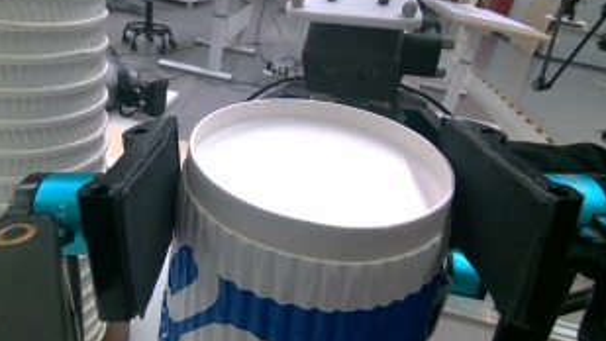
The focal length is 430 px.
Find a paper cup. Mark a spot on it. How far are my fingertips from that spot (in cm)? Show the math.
Where the fingertips would meet: at (307, 171), depth ≈ 11.4 cm
Paper cup: at (308, 245), depth ≈ 7.3 cm
Ahead = object depth - fingertip depth = 7.3 - 11.4 = -4.1 cm
Right of the fingertips ≈ -0.3 cm
Down from the fingertips ≈ 1.0 cm
Distance = √(ahead² + right² + down²) = √((-4.1)² + (-0.3)² + 1.0²) = 4.2 cm
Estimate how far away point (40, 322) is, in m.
0.051
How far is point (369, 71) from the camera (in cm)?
18.0
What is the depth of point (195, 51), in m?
3.149
